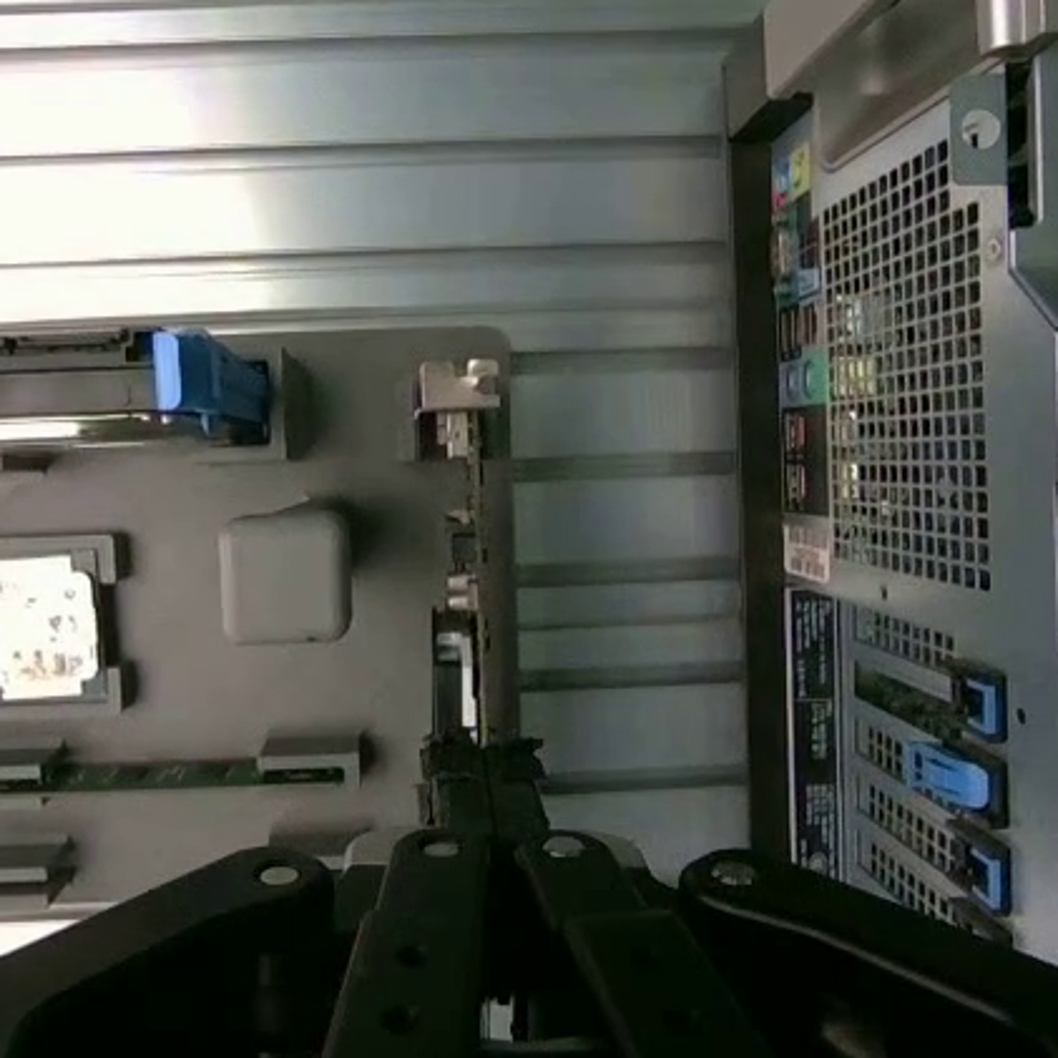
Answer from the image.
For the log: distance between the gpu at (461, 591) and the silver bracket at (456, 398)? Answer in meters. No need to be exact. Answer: Approx. 0.07 m.
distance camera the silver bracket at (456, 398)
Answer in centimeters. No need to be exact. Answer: Approx. 25 cm.
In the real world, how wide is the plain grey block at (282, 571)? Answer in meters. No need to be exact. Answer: Approx. 0.03 m.
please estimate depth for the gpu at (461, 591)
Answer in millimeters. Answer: Approx. 297 mm.
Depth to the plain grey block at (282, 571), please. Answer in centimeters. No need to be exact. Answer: Approx. 23 cm.
